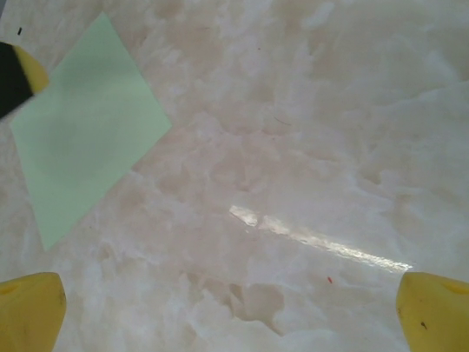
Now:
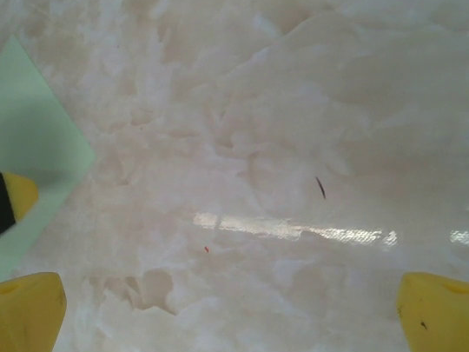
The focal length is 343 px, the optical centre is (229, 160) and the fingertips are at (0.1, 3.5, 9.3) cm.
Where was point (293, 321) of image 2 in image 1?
out of view
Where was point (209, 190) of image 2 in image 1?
[344, 221]
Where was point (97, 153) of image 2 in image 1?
[218, 152]
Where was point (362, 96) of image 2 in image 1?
out of view
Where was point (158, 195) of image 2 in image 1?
[282, 212]
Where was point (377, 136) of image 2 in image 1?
out of view
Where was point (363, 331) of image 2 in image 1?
out of view
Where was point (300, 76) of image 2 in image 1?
out of view
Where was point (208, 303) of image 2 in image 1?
[321, 334]
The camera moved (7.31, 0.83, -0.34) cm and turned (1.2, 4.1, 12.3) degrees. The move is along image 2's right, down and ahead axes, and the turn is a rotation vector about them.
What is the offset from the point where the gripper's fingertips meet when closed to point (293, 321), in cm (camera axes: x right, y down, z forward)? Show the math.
Match in image 1: out of view, so can't triangulate
Depth: about 18.0 cm
Right of the camera = (x - centre x) * depth / focal length = (293 - 229) * 18.0 / 343 = 3.4 cm
Down from the camera = (y - centre y) * depth / focal length = (321 - 160) * 18.0 / 343 = 8.4 cm
Offset = (right, down, depth) - fingertips = (3.4, 8.4, 18.0) - (0.1, 3.5, 9.3) = (3.3, 4.9, 8.7) cm
Between the fingers? no
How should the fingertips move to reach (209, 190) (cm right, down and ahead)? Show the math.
Match in image 1: (344, 221)
Lens distortion: small
With the camera's turn undone = (344, 221) rotated by (-1.2, -4.1, -12.3) degrees = (329, 204)
Parallax in x = 329 - 209 = 120 px
Pixels from centre = 329 - 229 = 100 px
Depth = (focal length * move right - pixels from centre * move ahead) / parallax = (343 * 7.31 - 100 * (-0.34)) / 120 = (2507.33 - (-34)) / 120 = 2541.33 / 120 = 21.2 cm
Right of the camera = (x - centre x) * depth / focal length = (209 - 229) * 21.2 / 343 = -1.2 cm
Down from the camera = (y - centre y) * depth / focal length = (190 - 160) * 21.2 / 343 = 1.9 cm
Offset = (right, down, depth) - fingertips = (-1.2, 1.9, 21.2) - (0.1, 3.5, 9.3) = (-1.3, -1.6, 11.9) cm
Between the fingers? no
